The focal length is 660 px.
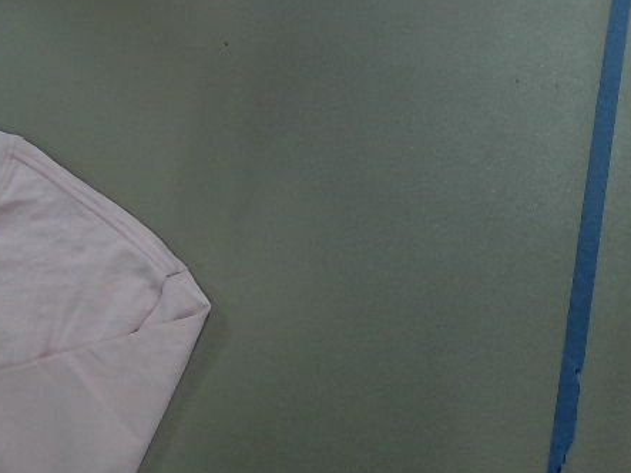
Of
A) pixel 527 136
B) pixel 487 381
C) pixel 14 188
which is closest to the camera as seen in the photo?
pixel 487 381

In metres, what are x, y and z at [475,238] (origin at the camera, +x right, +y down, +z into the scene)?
(0.082, 0.001, 0.342)

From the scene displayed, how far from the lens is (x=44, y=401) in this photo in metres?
0.348

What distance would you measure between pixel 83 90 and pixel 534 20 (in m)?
0.265

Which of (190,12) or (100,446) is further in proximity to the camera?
(190,12)

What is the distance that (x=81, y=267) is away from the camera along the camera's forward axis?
14.31 inches

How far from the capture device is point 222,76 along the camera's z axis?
38.2 centimetres

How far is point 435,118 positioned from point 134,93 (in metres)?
0.176

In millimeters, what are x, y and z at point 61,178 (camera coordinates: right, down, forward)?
(-146, -33, 376)

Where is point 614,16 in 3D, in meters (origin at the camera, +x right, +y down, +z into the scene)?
(0.164, -0.121, 0.360)

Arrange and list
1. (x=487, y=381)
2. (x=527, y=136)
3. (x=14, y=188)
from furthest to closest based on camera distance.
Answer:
(x=14, y=188)
(x=527, y=136)
(x=487, y=381)

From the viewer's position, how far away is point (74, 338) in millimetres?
354

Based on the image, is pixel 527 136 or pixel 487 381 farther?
pixel 527 136

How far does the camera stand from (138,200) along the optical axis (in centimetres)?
37.0

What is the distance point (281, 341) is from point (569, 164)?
0.175 meters

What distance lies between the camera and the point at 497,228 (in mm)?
342

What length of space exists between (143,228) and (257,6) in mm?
149

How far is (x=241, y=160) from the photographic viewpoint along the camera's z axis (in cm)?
36.8

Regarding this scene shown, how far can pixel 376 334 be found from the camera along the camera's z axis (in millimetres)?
337

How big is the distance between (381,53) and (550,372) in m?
0.193

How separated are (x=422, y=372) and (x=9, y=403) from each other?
0.218 m

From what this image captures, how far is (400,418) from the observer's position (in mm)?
326

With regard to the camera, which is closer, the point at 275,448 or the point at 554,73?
the point at 275,448
